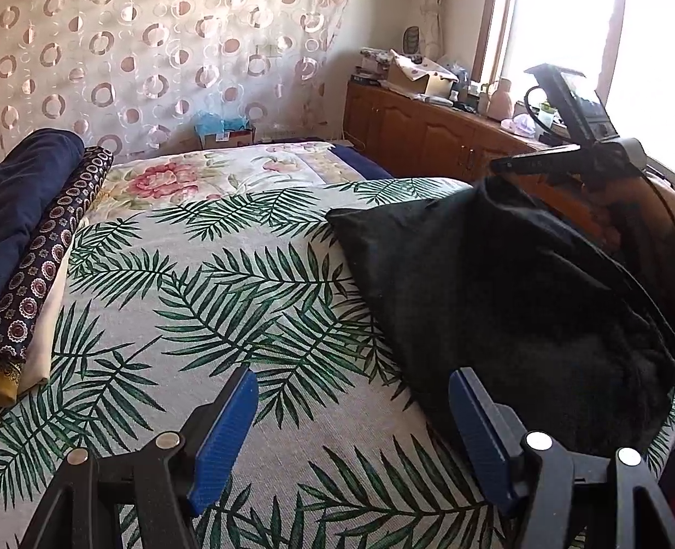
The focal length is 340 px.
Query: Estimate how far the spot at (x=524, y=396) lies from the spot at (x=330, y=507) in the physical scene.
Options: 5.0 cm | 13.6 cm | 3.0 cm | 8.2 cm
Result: 13.6 cm
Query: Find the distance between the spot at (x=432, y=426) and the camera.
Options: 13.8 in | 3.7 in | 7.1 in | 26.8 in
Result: 7.1 in
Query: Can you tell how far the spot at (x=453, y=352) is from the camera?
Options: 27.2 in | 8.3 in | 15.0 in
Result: 8.3 in
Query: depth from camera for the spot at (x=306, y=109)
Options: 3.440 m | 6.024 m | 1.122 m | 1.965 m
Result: 1.965 m
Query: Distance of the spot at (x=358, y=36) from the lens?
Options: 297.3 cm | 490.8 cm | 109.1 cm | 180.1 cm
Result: 180.1 cm
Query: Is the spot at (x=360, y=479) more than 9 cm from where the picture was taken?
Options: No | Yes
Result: Yes
